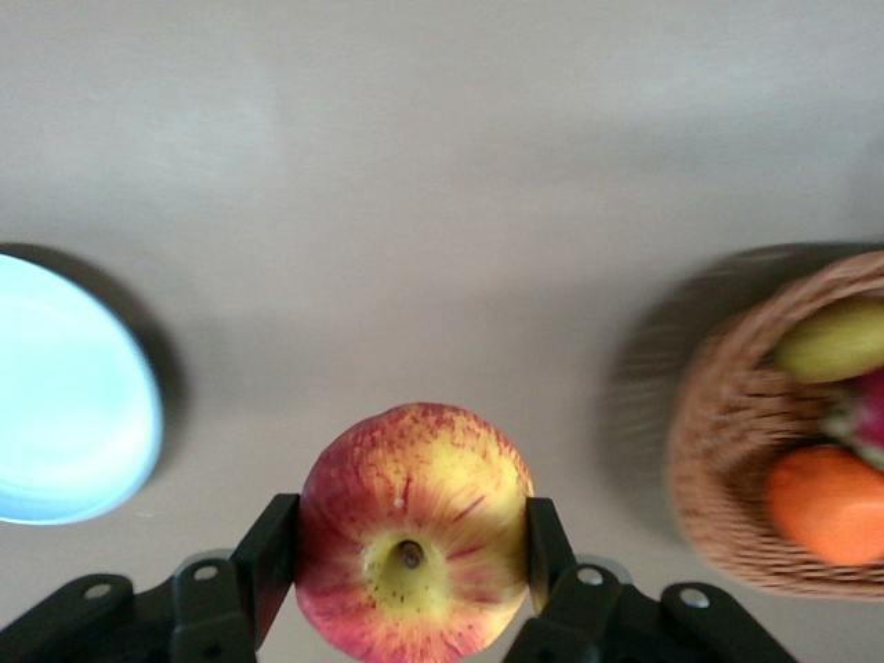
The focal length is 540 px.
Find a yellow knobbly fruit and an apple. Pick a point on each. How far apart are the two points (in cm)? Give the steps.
Yellow knobbly fruit: pixel (836, 344), depth: about 29.8 cm
Apple: pixel (412, 560), depth: about 13.9 cm
Difference across the image: about 23.4 cm
Depth difference = 29.8 - 13.9 = 15.9 cm
Total distance = sqrt(difference across the image^2 + depth difference^2) = sqrt(23.4^2 + 15.9^2) = 28.3 cm
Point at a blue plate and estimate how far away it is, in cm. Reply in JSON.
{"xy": [80, 404], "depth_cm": 36.7}
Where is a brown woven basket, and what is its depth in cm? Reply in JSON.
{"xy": [741, 410], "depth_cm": 37.0}
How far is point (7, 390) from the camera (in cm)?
36.4
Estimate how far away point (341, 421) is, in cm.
38.5
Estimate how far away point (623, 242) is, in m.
0.345
